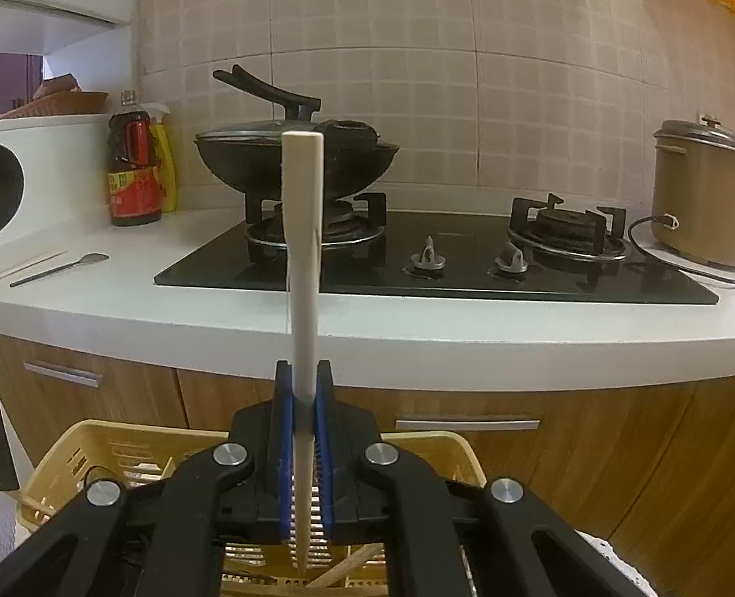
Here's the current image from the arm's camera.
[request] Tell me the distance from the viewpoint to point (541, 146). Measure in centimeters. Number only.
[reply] 79.8
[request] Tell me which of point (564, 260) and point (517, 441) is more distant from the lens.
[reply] point (564, 260)
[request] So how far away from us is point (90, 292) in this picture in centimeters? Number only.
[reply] 39.1
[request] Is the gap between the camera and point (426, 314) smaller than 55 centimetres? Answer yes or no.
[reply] Yes
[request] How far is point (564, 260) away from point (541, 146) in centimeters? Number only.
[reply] 41.8
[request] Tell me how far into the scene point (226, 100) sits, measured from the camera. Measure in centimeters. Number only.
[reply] 79.6
